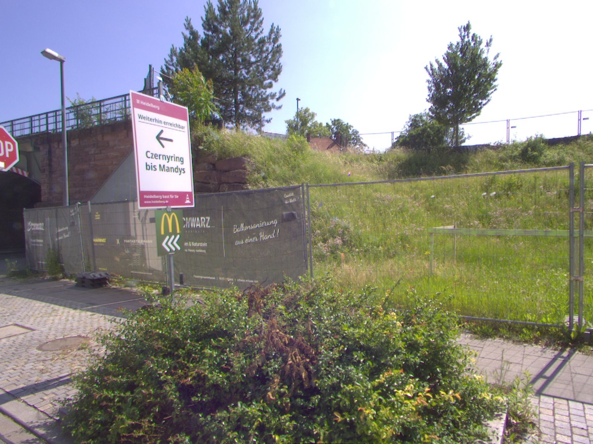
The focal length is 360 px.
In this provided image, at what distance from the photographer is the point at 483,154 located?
20.9 metres

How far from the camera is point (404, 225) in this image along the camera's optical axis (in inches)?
440

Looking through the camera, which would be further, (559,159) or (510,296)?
(559,159)

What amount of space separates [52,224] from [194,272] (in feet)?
19.9

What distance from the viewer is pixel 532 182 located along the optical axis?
13.6 metres

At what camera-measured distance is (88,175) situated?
663 inches

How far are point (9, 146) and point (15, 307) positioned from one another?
321 cm

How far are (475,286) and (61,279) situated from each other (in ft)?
34.3

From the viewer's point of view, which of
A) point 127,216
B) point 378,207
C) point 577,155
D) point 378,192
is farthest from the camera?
point 577,155

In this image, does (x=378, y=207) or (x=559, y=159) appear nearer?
(x=378, y=207)

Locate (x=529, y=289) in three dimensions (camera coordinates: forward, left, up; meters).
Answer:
(5.55, -3.68, -1.03)

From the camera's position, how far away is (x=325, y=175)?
14.5 meters

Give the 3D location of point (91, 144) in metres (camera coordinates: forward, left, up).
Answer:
(16.71, 9.06, 3.31)

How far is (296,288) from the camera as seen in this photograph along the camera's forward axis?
19.7ft

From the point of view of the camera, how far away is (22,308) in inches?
272

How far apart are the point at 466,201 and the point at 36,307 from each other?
13487mm

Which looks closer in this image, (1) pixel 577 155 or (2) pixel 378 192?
(2) pixel 378 192

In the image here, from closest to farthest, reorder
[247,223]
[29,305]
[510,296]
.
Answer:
[510,296]
[247,223]
[29,305]

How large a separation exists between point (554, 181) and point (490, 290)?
10.6m

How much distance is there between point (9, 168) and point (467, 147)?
21801mm

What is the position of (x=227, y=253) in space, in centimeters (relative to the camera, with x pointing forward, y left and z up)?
(666, 123, -55)

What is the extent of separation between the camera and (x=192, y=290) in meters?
7.86

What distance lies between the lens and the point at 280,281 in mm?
6196
